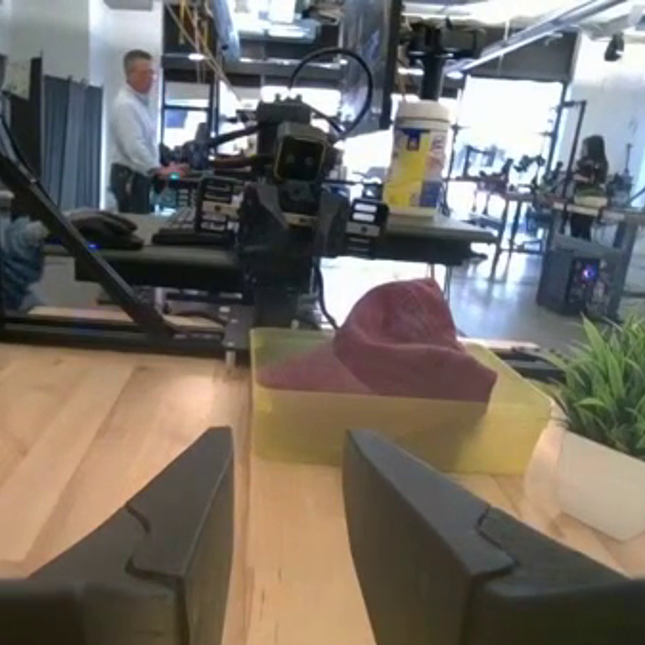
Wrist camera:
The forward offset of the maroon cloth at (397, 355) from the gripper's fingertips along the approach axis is 37.4 cm.
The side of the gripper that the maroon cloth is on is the right.
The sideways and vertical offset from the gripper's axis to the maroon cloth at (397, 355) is 11.9 cm right and 12.6 cm down.
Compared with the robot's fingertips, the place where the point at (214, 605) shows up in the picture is lower.
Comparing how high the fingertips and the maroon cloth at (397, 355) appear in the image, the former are lower.
